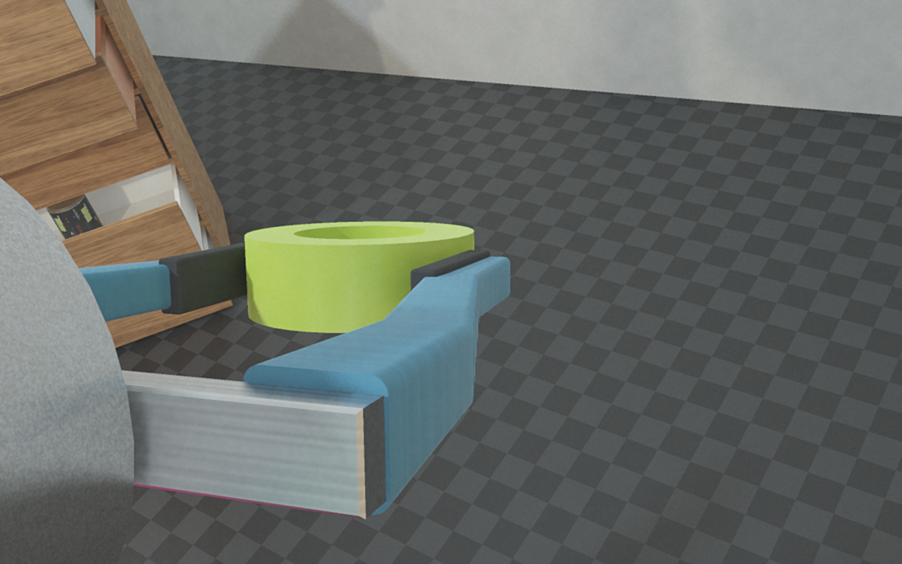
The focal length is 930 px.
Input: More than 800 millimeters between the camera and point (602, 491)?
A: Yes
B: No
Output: A
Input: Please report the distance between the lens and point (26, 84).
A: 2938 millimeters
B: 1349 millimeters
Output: B
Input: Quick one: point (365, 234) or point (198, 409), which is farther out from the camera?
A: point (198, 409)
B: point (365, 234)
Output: B
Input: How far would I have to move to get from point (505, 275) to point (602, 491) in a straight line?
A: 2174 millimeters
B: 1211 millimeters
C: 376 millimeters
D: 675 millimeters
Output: B
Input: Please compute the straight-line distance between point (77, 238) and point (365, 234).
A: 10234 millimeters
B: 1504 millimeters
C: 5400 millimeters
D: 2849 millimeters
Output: B
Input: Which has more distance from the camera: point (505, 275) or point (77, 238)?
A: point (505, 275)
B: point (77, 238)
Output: B
